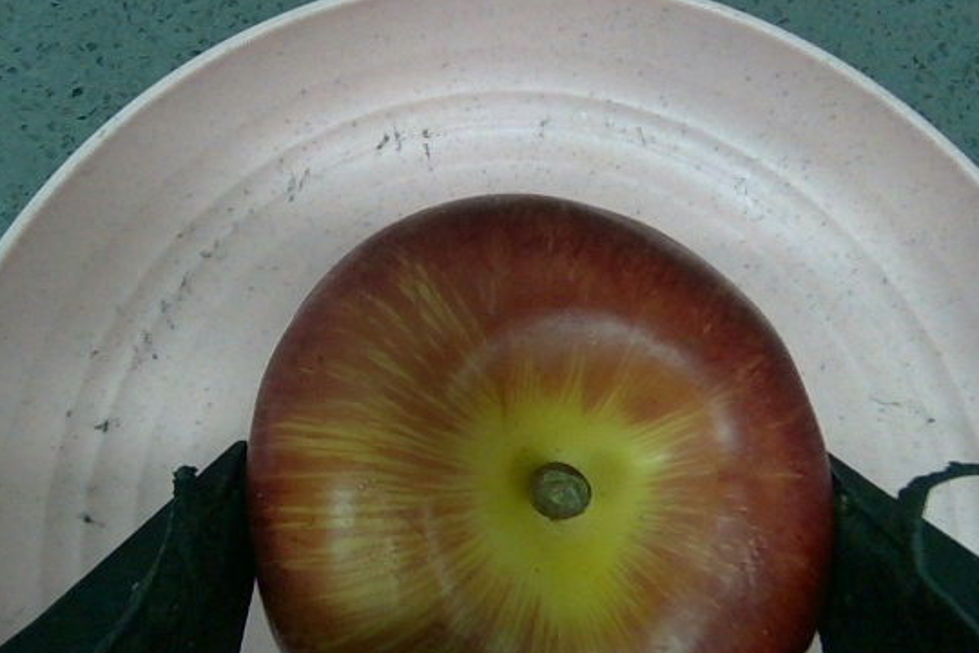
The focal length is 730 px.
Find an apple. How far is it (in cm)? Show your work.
Pixel: (539, 479)
Edges: (249, 479), (829, 479)
Size in the image = 829 - 249 = 580 px
True size ~ 6.7 cm
Distance = focal length * true size / size in the image = 730 * 6.7 / 580 = 8.4 cm
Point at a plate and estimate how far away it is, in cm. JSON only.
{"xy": [107, 343], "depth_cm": 13.9}
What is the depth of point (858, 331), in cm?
15.7
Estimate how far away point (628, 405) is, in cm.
7.9
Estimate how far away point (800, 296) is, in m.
0.160
